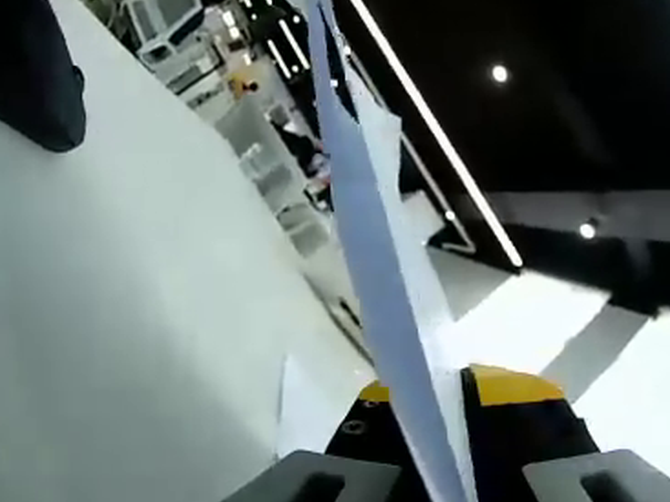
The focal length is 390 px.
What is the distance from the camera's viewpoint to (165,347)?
6.30 inches

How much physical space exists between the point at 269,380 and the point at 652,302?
12.463 feet

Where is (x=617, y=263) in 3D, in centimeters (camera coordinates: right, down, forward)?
(257.9, 21.8, 288.8)

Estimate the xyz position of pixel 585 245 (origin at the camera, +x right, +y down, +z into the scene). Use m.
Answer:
(2.411, 0.017, 3.200)

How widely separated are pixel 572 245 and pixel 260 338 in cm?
397.2

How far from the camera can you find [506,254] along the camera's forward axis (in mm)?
4850

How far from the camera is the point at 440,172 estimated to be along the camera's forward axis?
16.939ft

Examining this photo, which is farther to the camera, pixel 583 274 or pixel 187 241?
pixel 583 274

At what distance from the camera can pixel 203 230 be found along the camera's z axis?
340mm

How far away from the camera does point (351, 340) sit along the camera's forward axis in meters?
0.84

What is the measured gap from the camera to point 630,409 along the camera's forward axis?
81.20 inches

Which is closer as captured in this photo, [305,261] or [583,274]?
[305,261]

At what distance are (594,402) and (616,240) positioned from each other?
146.4cm

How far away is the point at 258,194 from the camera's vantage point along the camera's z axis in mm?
1074

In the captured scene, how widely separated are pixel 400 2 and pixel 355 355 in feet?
12.52

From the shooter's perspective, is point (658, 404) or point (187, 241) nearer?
point (187, 241)

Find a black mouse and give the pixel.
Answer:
(17, 59)

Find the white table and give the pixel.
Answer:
[108,331]

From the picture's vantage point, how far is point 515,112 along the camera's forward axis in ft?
9.63
